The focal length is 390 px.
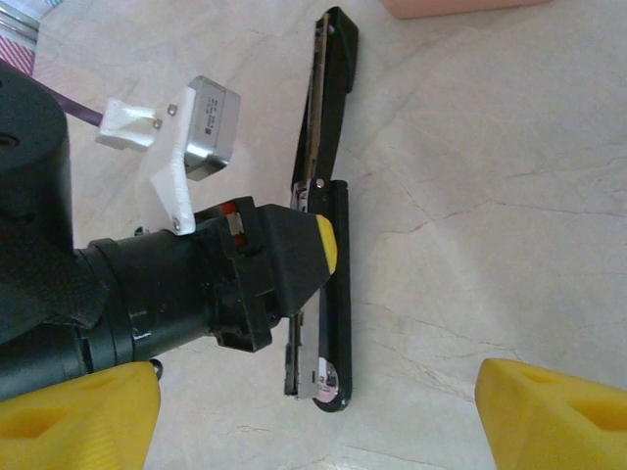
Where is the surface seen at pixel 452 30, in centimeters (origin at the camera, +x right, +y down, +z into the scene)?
(9.7, -14.0, 25.9)

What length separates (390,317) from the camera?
252 mm

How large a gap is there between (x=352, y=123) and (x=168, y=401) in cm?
29.4

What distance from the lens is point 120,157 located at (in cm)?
46.5

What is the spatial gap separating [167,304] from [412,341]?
15.4cm

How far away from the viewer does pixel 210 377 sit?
33.0cm

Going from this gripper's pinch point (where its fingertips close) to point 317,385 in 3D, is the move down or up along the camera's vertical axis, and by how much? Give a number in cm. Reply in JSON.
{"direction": "down", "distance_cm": 6.0}

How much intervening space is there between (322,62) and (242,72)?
119 millimetres

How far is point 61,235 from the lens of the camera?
105 millimetres

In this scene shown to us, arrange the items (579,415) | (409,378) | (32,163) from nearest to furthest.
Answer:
1. (579,415)
2. (32,163)
3. (409,378)

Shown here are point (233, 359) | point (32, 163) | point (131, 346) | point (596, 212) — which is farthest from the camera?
point (233, 359)

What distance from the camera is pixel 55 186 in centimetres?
9.4

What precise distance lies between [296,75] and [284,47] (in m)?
0.04

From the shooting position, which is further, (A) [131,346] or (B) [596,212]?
(B) [596,212]

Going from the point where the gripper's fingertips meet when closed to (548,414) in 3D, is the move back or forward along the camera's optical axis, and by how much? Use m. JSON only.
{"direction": "back", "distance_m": 0.027}

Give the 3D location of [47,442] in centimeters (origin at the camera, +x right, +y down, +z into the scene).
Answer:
(-4.0, 3.2, 5.9)

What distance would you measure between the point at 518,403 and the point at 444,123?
21.3cm

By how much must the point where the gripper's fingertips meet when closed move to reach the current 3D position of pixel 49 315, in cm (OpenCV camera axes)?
(-7.8, -1.2, 1.9)

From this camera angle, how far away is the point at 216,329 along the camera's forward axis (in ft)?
0.59

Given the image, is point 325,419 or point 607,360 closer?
point 607,360

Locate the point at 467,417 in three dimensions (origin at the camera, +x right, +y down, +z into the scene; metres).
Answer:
(0.091, 0.103, 0.218)

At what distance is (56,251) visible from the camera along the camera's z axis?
103 millimetres

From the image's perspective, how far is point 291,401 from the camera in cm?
28.2

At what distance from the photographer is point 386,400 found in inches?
9.63

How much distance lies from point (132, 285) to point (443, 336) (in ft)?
0.58

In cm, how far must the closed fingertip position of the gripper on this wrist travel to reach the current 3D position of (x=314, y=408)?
19.8

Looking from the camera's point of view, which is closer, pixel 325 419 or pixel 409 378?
pixel 409 378
